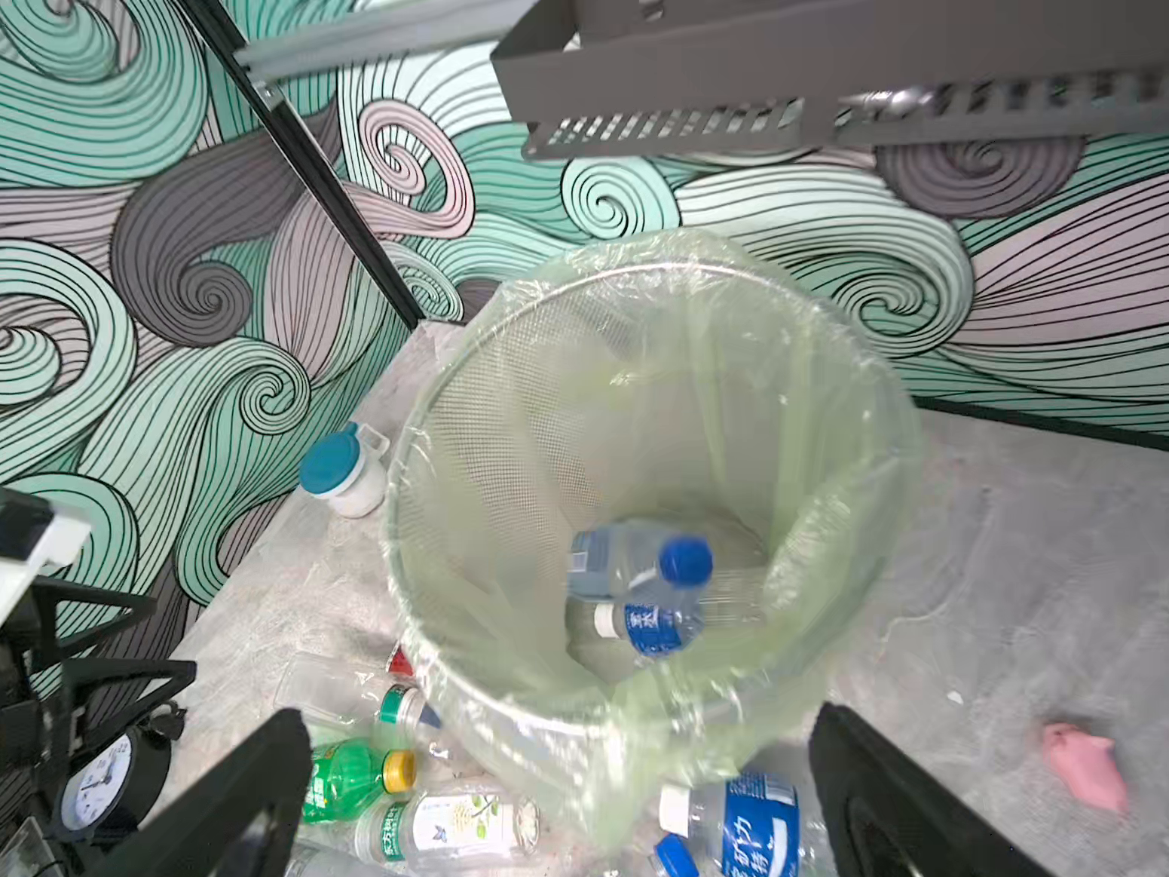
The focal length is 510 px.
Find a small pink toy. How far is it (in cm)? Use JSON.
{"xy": [1076, 752], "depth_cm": 33.0}
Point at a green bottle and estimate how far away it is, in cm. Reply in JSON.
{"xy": [353, 774], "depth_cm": 45.6}
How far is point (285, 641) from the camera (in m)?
0.62
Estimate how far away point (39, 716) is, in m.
0.30
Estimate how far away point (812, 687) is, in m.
0.19
